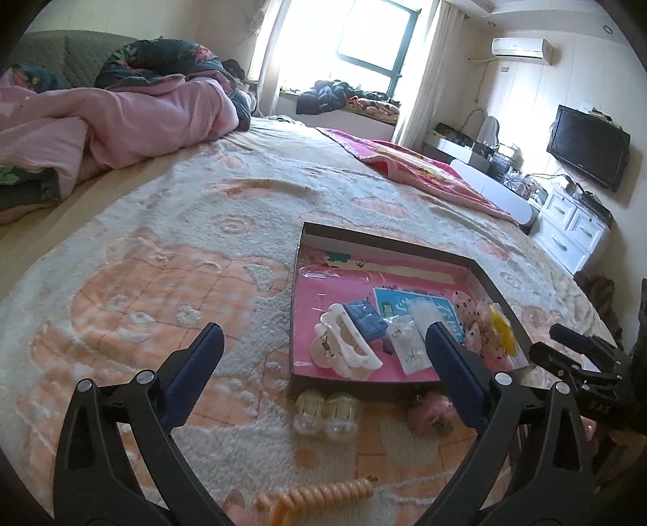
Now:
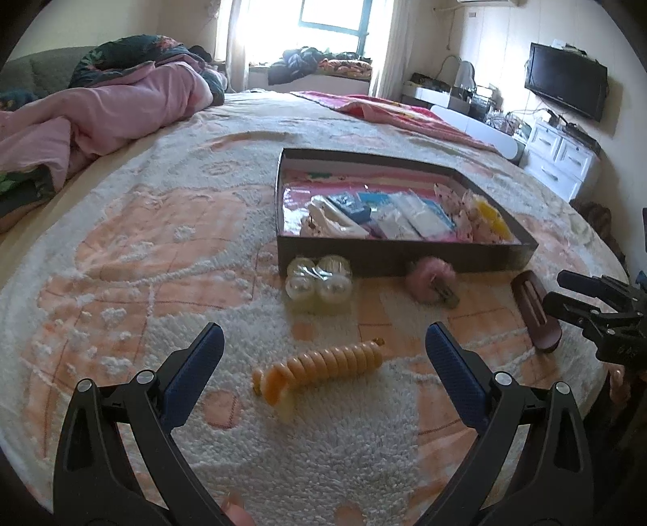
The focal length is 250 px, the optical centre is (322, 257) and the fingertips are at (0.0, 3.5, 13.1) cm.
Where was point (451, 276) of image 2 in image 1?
[451, 416]
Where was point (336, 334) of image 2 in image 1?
[335, 464]
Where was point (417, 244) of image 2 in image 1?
[426, 383]
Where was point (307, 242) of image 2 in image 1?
[320, 381]
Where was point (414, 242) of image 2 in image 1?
[424, 382]
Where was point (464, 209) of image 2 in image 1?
[478, 321]
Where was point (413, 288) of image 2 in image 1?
[412, 421]
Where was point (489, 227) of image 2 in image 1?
[498, 340]
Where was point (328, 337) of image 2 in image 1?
[327, 467]
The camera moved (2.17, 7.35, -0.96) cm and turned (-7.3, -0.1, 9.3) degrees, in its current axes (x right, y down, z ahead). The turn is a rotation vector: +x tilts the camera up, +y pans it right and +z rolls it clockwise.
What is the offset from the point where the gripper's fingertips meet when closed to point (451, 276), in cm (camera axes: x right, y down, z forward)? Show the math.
In image 1: (451, 416)
Lens distortion: too large to triangulate
Estimated depth: about 17.3 cm
Right of the camera: about 9.9 cm
Down from the camera: about 1.4 cm
Offset = (right, down, depth) - fingertips = (9.9, 1.4, 17.3) - (0.0, 3.5, 13.1) = (9.9, -2.1, 4.2) cm
Would the fingertips close on that exact spot? no
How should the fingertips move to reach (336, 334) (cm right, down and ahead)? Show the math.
In image 1: (335, 464)
Lens distortion: too large to triangulate
Estimated depth: about 15.8 cm
Right of the camera = (x - centre x) * depth / focal length = (336 - 322) * 15.8 / 250 = 0.9 cm
Down from the camera = (y - centre y) * depth / focal length = (334 - 257) * 15.8 / 250 = 4.9 cm
Offset = (right, down, depth) - fingertips = (0.9, 4.9, 15.8) - (0.0, 3.5, 13.1) = (0.9, 1.4, 2.7) cm
Would the fingertips close on that exact spot? no
